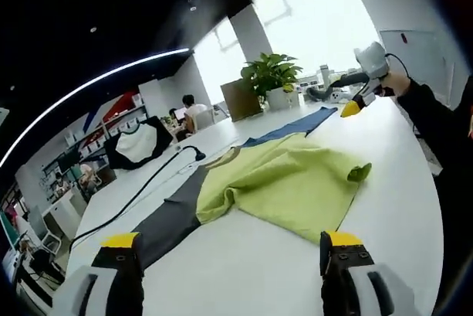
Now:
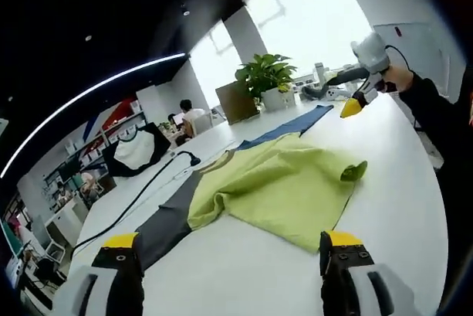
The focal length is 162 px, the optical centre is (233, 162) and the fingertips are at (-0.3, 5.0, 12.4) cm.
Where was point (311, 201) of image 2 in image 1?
[319, 198]
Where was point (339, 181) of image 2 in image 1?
[345, 181]
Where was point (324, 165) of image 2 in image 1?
[332, 165]
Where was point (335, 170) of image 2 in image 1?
[342, 170]
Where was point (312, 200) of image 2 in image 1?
[320, 198]
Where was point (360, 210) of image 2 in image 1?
[364, 210]
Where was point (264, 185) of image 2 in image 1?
[273, 181]
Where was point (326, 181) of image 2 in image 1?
[333, 179]
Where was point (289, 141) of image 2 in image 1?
[296, 141]
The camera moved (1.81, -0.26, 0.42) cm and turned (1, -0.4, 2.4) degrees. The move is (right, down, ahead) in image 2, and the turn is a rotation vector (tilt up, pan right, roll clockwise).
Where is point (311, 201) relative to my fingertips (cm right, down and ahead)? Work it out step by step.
In image 1: (319, 198)
Lens distortion: too large to triangulate
Estimated depth ≈ 18.0 cm
Right of the camera ≈ 9.7 cm
Down from the camera ≈ 4.8 cm
From the fingertips = (right, down, depth) - fingertips = (9.7, 4.8, 18.0) - (-0.3, 5.0, 12.4) = (10.0, -0.2, 5.6) cm
Between the fingers? no
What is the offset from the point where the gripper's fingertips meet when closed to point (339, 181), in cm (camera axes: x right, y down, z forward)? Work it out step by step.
In image 1: (345, 181)
Lens distortion: too large to triangulate
Estimated depth ≈ 16.6 cm
Right of the camera ≈ 12.9 cm
Down from the camera ≈ 2.4 cm
From the fingertips = (right, down, depth) - fingertips = (12.9, 2.4, 16.6) - (-0.3, 5.0, 12.4) = (13.2, -2.6, 4.2) cm
Between the fingers? no
